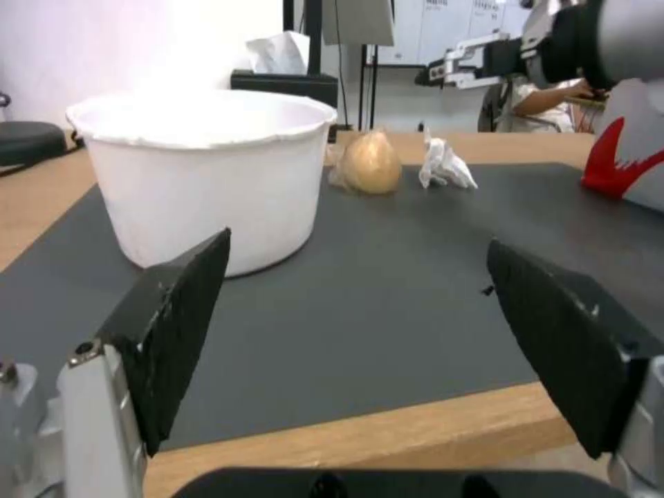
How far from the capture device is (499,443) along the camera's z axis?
0.624ft

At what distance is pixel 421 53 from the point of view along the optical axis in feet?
8.97

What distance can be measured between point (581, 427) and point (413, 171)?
47.9 cm

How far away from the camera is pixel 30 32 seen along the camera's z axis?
0.62 m

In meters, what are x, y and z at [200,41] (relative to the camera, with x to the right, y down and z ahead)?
(-0.267, -0.324, 0.683)

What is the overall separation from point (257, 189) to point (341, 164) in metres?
0.21

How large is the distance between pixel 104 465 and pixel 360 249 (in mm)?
290

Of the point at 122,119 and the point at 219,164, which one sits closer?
the point at 219,164

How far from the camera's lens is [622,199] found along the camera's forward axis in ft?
1.59

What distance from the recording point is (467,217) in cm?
41.0

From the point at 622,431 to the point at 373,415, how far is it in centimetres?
12.7

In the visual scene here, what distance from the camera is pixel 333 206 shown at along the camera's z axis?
1.375ft

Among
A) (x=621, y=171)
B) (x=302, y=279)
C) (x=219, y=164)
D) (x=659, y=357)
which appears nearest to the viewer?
(x=659, y=357)

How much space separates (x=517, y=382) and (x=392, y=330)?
0.274ft

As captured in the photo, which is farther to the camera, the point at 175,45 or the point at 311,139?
the point at 175,45

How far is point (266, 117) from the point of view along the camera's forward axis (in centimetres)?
41.7

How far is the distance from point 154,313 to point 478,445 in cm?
17.8

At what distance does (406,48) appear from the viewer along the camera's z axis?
8.839 ft

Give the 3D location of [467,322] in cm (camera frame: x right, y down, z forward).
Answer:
(10.5, 4.1, 25.5)

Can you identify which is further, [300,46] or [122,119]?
[300,46]

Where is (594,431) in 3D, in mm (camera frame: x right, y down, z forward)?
(65, 33, 81)

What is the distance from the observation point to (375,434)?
0.594 ft

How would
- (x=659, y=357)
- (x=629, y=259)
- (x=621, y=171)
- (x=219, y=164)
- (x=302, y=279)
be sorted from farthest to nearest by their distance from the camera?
1. (x=621, y=171)
2. (x=629, y=259)
3. (x=302, y=279)
4. (x=219, y=164)
5. (x=659, y=357)
